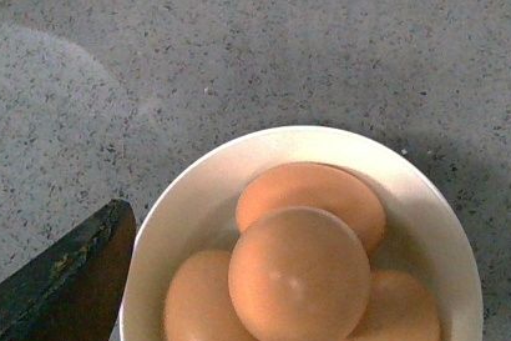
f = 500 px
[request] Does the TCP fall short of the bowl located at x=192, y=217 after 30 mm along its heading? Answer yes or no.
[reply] Yes
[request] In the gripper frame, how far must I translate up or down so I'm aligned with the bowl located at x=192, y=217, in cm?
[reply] 6.1 down
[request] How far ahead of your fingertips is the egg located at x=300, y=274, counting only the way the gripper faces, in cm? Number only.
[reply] 1.5
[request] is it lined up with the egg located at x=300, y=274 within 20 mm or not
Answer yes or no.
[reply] No
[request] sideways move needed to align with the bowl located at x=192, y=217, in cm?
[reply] 4.5 to the left
